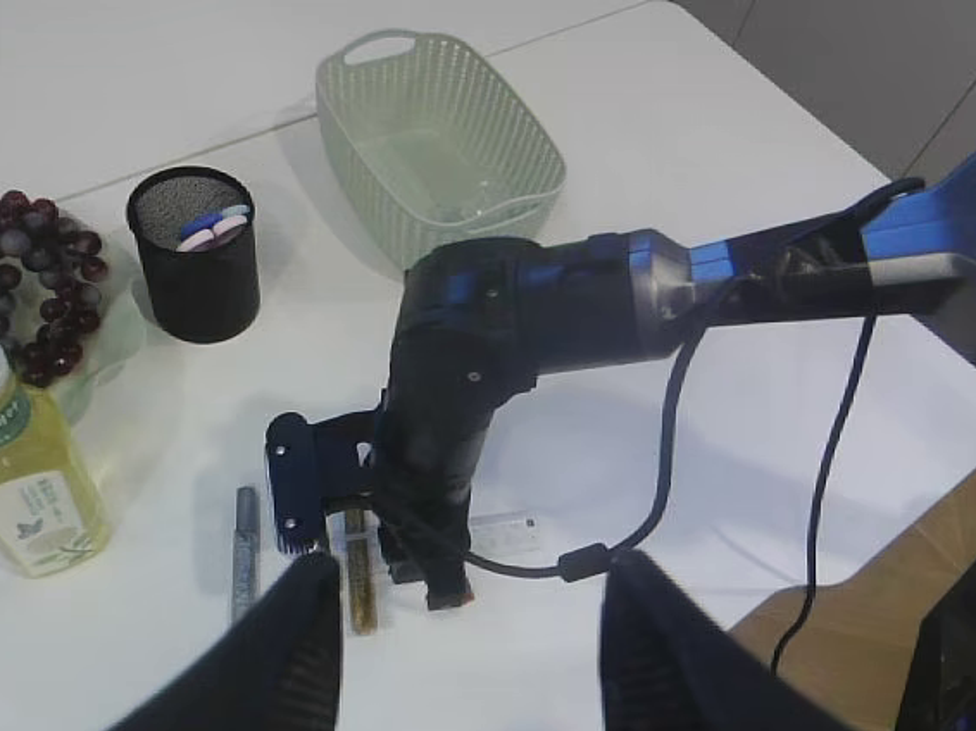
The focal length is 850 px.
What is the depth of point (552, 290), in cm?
38.4
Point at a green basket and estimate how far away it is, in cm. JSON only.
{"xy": [438, 145], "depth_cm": 79.7}
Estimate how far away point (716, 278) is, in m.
0.374
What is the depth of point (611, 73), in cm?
89.5
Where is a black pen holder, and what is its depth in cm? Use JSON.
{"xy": [195, 257], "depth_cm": 56.2}
